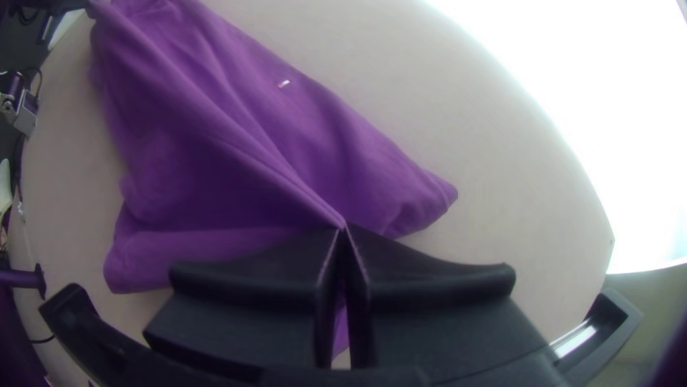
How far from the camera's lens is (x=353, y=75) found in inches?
8.74

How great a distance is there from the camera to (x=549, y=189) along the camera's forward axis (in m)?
0.210

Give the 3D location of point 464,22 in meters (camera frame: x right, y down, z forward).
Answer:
(0.168, -0.197, 0.271)

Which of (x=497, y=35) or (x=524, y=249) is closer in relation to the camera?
(x=524, y=249)

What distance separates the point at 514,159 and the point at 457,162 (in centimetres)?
7.8

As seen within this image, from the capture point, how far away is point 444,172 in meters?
0.203

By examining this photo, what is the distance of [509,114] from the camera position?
0.231 m

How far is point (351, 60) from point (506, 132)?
0.181m

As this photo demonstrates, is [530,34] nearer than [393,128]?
No

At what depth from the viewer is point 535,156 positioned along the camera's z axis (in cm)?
22.0

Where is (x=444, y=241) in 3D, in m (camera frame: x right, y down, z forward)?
(0.084, 0.064, 0.186)

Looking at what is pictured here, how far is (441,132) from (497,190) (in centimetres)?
8.1

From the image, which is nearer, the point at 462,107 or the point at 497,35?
the point at 462,107

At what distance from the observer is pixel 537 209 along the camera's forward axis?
0.202 metres

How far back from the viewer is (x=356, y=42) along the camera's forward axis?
0.773ft

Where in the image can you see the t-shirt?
(201,144)

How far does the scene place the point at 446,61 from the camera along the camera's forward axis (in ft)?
0.792

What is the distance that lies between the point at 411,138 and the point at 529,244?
0.557ft
